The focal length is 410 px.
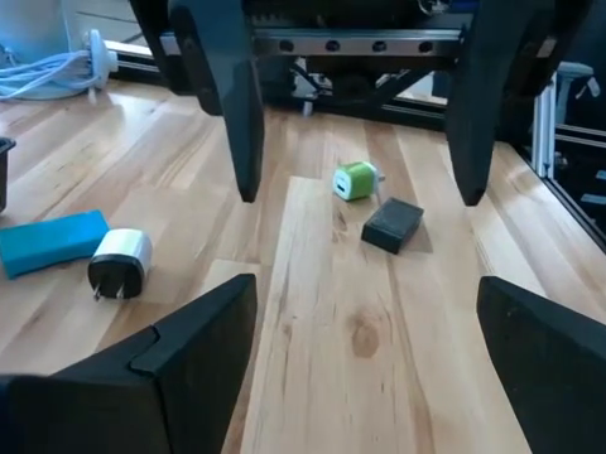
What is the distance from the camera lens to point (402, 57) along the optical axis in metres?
0.18

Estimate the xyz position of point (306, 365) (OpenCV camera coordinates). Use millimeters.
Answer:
(2, 81, 241)

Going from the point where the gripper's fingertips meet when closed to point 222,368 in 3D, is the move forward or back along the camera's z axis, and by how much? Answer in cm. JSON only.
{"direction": "back", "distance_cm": 2.8}

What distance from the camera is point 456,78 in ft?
0.53

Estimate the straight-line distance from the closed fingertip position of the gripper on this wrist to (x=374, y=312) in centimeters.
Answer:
18.0

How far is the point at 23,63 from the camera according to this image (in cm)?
49.4

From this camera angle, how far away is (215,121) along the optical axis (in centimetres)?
51.6

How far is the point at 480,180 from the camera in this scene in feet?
0.43

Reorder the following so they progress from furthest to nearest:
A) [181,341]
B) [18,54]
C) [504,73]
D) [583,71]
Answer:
[583,71] > [18,54] > [504,73] > [181,341]

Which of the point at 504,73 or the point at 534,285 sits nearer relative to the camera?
the point at 504,73

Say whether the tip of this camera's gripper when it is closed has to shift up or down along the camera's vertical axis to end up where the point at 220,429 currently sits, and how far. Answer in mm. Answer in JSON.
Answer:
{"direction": "down", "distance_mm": 20}

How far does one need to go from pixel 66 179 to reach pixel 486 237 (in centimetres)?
38.2

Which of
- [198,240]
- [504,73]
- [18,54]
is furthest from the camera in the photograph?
[18,54]

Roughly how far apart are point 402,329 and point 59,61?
1.577 feet

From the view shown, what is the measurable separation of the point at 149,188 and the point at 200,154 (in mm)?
82

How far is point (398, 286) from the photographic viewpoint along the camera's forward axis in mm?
306

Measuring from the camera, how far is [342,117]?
58.6 centimetres

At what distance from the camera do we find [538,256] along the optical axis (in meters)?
0.36

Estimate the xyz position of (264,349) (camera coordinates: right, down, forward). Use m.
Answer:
(-0.023, 0.074, 0.246)

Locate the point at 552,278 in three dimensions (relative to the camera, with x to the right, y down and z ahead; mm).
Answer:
(216, 44, 338)

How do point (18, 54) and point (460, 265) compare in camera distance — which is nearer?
point (460, 265)

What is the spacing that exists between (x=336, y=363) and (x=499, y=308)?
16.6 cm

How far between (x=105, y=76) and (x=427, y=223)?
43.7 cm

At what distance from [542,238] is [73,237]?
404 millimetres

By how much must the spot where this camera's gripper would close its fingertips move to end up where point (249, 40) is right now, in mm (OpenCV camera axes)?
(-38, -90, 48)

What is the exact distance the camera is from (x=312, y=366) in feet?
0.79

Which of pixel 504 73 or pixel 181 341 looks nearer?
pixel 181 341
